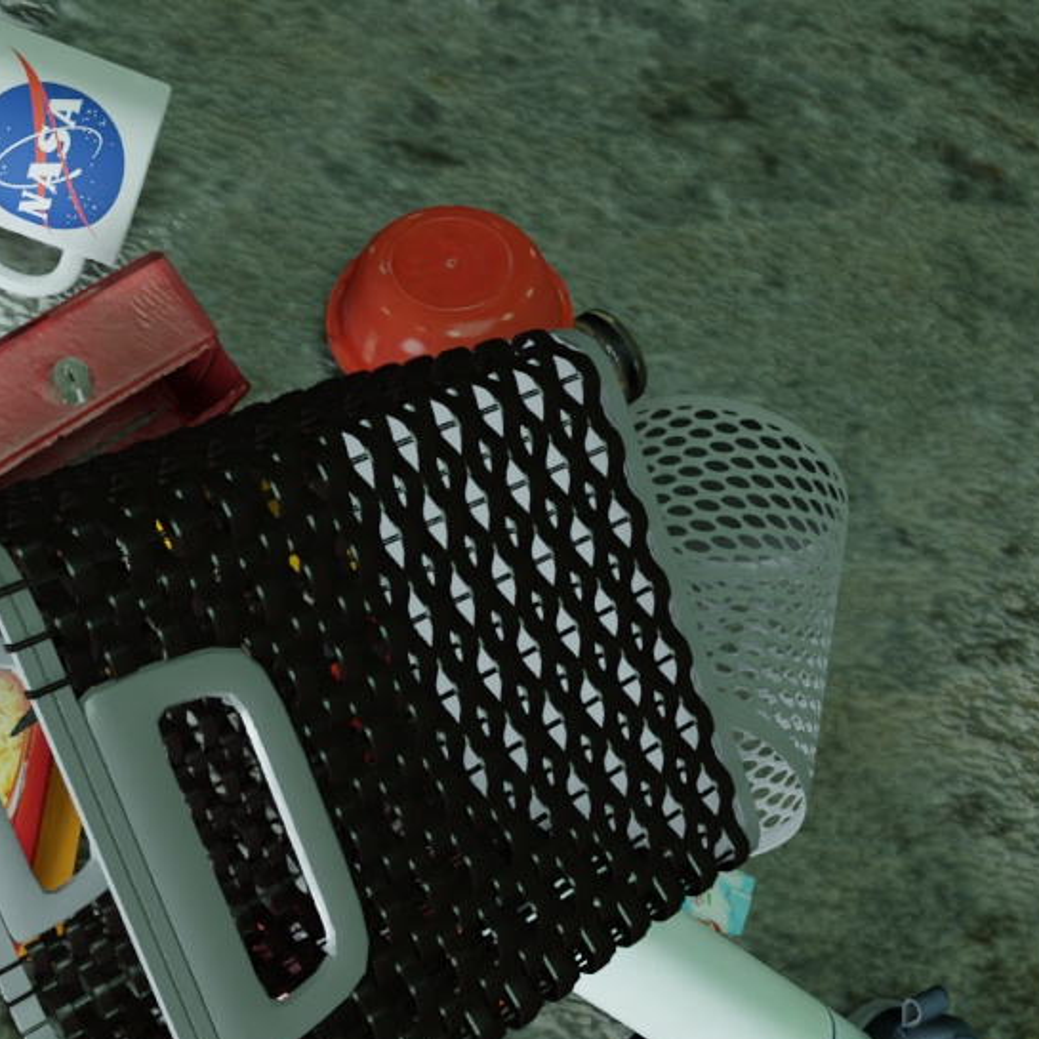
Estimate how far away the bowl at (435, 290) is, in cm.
89.9
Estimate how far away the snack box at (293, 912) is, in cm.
86.4
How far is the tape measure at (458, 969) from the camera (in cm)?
88.8
